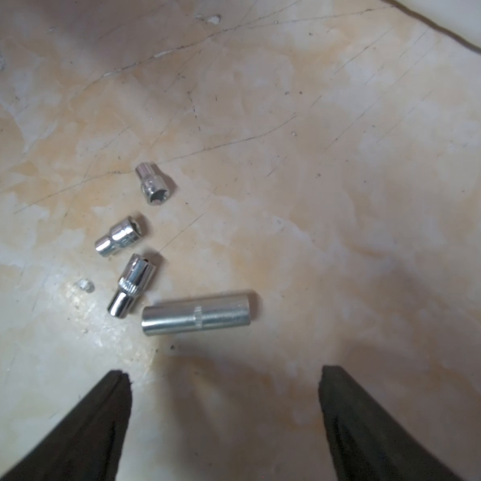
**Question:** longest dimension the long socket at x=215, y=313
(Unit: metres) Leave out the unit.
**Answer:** 0.046

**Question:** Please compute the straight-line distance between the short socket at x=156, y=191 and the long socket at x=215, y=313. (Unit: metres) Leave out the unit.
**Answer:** 0.057

